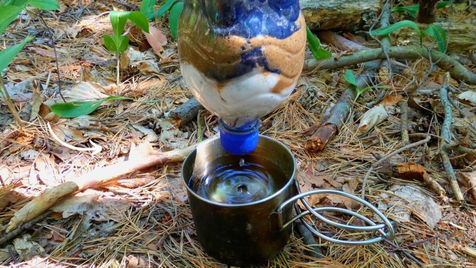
Query: Which is larger in absolute terms, the metal cup near column 261, row 215 or the wire cup handle?
Result: the metal cup
Query: For the log: distance between the fallen log near column 90, row 182 and the wire cup handle near column 316, row 210?
Result: around 216 mm
Query: Does the metal cup near column 261, row 215 measure less than 70 mm from side to side?
Result: no
Query: If you measured from the camera, would the thin branch near column 444, row 142 or the blue bottle cap be closer?
Result: the blue bottle cap
Query: Please identify which of the metal cup near column 261, row 215 and the fallen log near column 90, row 182 is nearest the camera.
Result: the metal cup
Query: Would you mind estimating how wide the thin branch near column 444, row 142 is?
Result: around 10 mm
Query: Length of the blue bottle cap?
Result: around 30 mm
Query: Find the distance between the blue bottle cap near column 239, row 137 and the metal cup near column 261, row 215.
Result: around 64 mm
